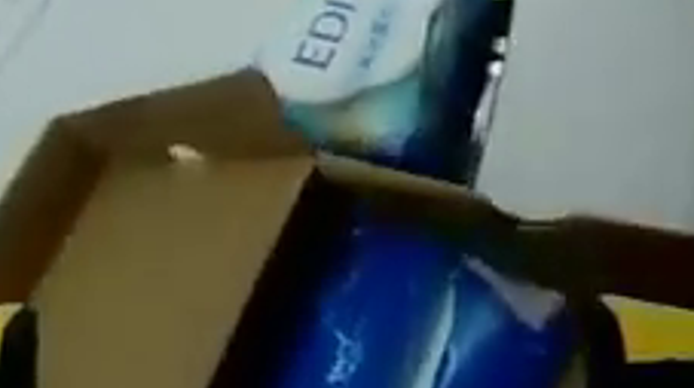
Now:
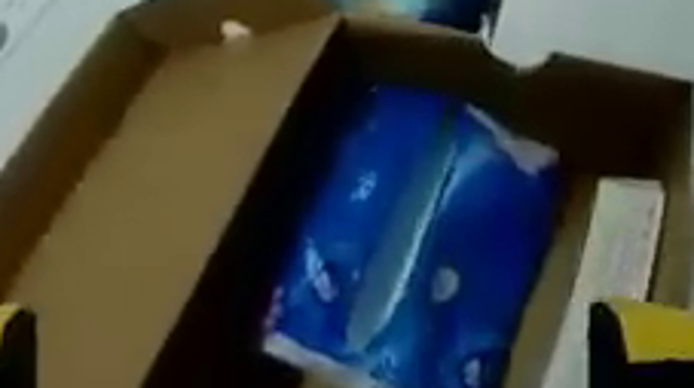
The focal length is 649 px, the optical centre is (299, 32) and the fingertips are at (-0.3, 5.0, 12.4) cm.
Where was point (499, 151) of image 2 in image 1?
[501, 309]
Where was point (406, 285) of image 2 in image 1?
out of view
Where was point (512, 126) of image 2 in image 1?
[515, 276]
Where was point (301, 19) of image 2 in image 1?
[267, 156]
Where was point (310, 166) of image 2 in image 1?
[284, 327]
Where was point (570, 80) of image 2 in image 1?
[586, 234]
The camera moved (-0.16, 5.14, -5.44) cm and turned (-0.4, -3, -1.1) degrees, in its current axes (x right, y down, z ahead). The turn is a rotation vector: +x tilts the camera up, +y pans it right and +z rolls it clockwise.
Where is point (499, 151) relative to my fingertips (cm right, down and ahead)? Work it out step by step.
Same point in image 1: (501, 309)
Lens distortion: too large to triangulate
Depth ≈ 26.2 cm
Right of the camera ≈ 8.5 cm
Down from the camera ≈ 5.0 cm
Offset = (right, down, depth) - fingertips = (8.5, 5.0, 26.2) - (-0.3, 5.0, 12.4) = (8.8, 0.0, 13.8) cm
Would closing now pinch that exact spot? no
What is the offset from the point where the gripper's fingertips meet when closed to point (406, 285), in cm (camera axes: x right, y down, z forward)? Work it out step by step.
Same point in image 1: out of view, so can't triangulate
Depth ≈ 22.5 cm
Right of the camera ≈ 4.0 cm
Down from the camera ≈ 9.4 cm
Offset = (right, down, depth) - fingertips = (4.0, 9.4, 22.5) - (-0.3, 5.0, 12.4) = (4.3, 4.4, 10.1) cm
Would closing now pinch that exact spot? no
